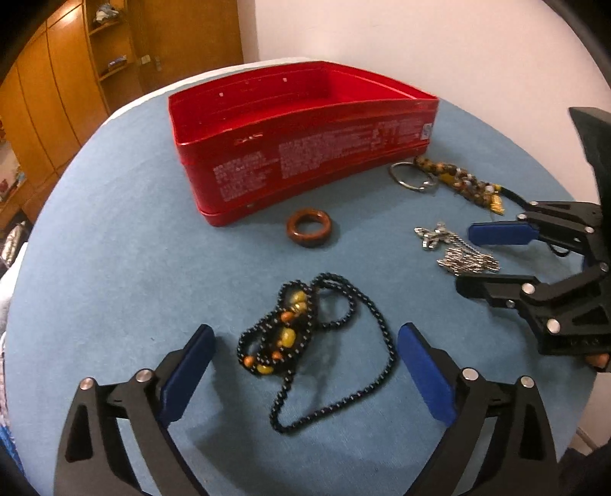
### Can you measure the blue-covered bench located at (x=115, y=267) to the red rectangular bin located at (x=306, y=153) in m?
0.169 m.

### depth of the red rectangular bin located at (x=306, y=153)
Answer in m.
0.147 m.

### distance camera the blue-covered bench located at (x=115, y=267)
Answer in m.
0.140 m.

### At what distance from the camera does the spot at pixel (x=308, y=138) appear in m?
0.139 m.

